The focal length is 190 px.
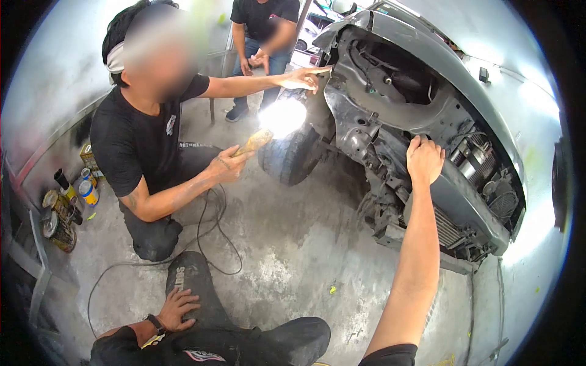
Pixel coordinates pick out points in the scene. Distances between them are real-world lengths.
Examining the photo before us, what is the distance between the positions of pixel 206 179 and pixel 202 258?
30.1 cm

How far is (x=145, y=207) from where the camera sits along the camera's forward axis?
42.3cm

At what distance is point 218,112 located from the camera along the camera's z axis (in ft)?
5.177

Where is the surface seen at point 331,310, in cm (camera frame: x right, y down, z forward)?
(26.2, 63.1, 75.9)

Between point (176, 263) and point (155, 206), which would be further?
point (176, 263)

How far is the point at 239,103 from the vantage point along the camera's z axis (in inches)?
60.00

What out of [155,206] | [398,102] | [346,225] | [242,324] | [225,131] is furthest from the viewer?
[225,131]

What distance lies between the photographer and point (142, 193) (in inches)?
15.98

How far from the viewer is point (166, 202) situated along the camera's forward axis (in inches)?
18.06

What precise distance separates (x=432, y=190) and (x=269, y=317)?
82.6 cm

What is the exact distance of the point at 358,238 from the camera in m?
1.112

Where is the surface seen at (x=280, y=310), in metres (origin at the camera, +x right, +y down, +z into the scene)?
(0.005, 0.574, 0.717)

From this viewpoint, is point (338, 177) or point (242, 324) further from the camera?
point (338, 177)

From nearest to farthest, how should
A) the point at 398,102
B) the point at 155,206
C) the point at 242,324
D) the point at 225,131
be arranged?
the point at 155,206, the point at 398,102, the point at 242,324, the point at 225,131

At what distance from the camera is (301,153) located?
0.860m

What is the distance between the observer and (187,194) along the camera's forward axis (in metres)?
0.492

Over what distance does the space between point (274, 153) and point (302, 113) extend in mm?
233

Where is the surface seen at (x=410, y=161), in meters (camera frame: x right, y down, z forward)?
(0.297, -0.053, 0.349)

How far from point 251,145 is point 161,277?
2.303 ft

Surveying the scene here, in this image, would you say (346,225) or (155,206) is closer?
(155,206)

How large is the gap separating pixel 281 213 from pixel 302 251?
0.255 meters

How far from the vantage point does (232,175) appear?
1.677 feet

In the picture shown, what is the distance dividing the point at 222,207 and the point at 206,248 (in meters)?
0.246
